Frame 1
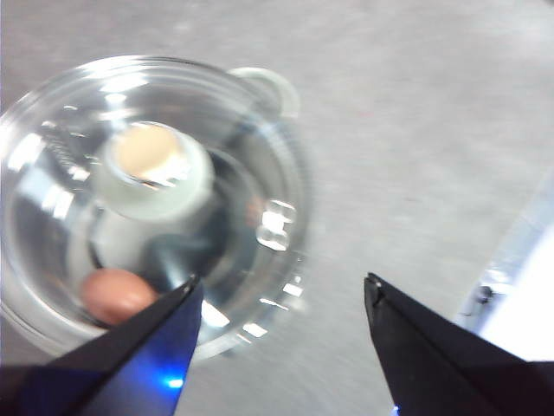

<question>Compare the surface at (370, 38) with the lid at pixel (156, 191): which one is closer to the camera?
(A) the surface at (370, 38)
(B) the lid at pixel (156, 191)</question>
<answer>B</answer>
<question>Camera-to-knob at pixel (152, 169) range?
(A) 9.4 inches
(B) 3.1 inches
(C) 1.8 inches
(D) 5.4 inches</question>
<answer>A</answer>
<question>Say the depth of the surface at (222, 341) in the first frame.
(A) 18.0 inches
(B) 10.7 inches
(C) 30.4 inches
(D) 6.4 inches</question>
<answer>B</answer>
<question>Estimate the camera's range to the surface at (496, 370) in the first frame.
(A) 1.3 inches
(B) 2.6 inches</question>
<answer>B</answer>
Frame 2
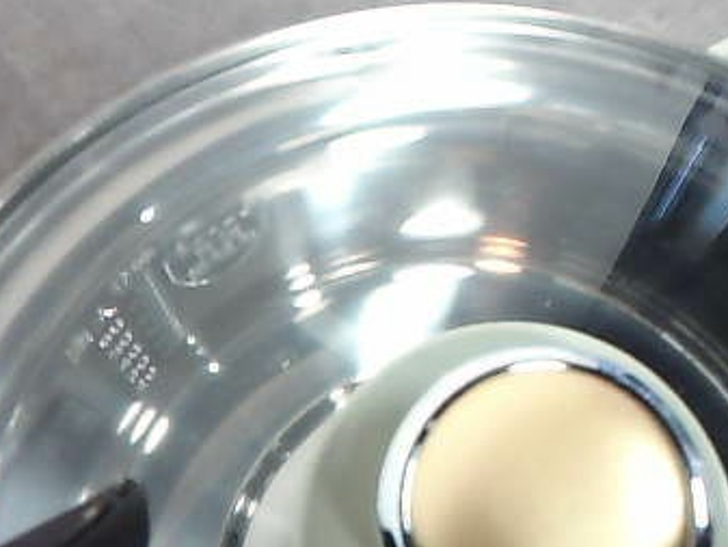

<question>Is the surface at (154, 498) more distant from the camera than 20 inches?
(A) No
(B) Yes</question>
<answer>A</answer>
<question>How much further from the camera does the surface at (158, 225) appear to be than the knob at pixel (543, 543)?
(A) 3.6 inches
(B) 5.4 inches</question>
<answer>A</answer>
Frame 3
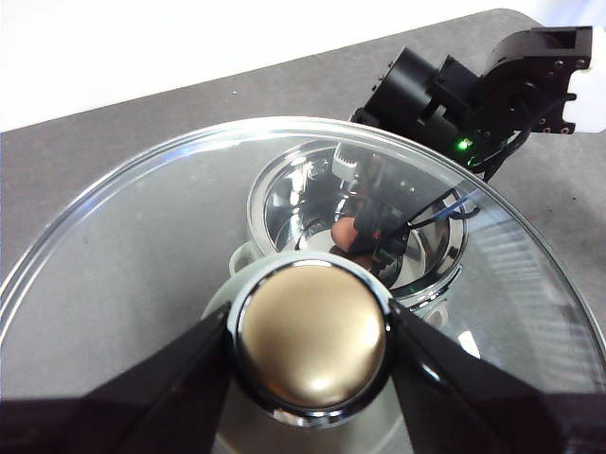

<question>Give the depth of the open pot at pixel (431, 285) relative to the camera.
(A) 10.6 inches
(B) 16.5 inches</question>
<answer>B</answer>
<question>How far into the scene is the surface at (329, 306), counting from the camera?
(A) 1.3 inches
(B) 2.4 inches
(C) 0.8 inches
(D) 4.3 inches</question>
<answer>D</answer>
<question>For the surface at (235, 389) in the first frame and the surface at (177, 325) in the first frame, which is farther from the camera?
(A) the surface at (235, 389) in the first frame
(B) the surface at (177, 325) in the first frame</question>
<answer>A</answer>
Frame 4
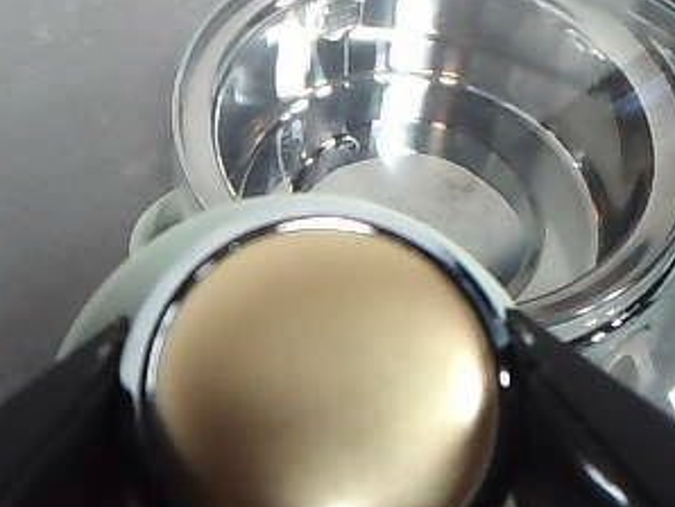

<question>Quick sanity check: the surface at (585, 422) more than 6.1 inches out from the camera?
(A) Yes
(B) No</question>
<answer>B</answer>
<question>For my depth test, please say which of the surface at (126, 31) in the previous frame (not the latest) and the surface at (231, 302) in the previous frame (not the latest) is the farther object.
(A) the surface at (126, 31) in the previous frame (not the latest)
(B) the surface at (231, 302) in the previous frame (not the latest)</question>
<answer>A</answer>
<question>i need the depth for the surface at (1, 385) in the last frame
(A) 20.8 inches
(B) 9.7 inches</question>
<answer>A</answer>
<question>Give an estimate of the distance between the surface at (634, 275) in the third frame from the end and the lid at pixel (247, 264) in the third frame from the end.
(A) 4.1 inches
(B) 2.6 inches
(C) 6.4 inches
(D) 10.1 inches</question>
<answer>A</answer>
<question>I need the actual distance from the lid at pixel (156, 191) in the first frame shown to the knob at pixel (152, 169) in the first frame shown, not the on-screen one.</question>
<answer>0.6 inches</answer>
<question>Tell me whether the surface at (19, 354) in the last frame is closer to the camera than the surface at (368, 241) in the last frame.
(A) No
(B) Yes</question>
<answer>A</answer>
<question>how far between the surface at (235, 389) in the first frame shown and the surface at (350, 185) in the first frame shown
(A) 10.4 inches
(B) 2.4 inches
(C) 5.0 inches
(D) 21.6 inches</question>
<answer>A</answer>
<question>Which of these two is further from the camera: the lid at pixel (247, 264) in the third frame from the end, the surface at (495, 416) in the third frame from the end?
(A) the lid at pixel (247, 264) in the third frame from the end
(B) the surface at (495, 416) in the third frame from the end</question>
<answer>A</answer>
